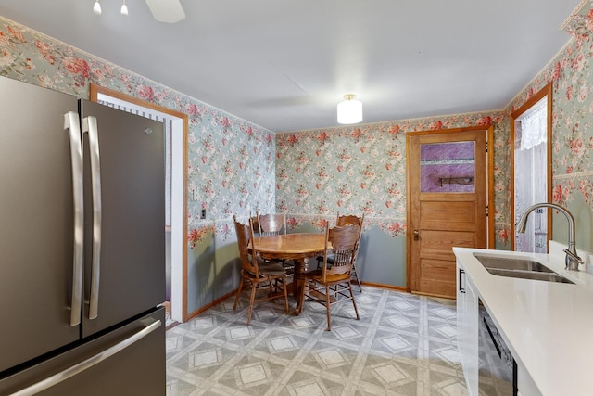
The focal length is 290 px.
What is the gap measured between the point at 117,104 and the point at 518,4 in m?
2.82

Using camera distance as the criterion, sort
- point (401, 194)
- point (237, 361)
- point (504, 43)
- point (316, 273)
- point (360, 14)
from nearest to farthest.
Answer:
point (360, 14) → point (504, 43) → point (237, 361) → point (316, 273) → point (401, 194)

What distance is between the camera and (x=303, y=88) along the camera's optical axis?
2.62 m

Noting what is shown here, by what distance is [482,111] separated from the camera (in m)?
3.39

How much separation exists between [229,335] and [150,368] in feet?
4.12

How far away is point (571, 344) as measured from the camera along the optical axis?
85 cm

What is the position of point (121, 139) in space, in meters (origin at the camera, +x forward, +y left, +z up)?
(1.31, 0.79, 0.26)

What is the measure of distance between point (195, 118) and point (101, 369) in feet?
7.75

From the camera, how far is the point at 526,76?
2.39 m

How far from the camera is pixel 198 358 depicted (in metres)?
2.27

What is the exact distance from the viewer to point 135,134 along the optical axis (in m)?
1.38

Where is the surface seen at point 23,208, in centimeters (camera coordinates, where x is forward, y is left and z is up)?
(99, 94, -4)

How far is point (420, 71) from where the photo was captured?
2.27 meters

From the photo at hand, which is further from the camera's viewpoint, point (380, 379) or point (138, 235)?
point (380, 379)

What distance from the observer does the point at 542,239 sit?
8.75 feet

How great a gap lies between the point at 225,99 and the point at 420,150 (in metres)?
2.43

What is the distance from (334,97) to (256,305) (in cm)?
242

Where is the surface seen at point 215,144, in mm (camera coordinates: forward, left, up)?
(3281, 921, 610)

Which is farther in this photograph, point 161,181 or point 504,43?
point 504,43

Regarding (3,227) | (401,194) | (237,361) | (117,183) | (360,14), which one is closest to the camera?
(3,227)

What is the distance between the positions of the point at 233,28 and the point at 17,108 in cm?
112

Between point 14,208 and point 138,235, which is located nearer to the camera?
point 14,208

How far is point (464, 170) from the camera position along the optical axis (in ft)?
11.4
